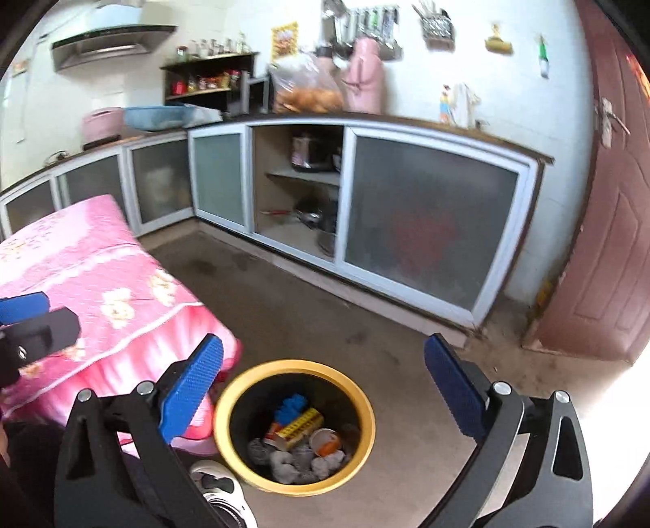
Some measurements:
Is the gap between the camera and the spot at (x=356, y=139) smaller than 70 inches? Yep
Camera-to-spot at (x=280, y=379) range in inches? 18.1
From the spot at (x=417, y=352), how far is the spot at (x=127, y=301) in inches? 34.2
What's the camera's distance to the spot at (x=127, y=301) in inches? 9.3
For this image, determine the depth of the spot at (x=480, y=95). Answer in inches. 31.6
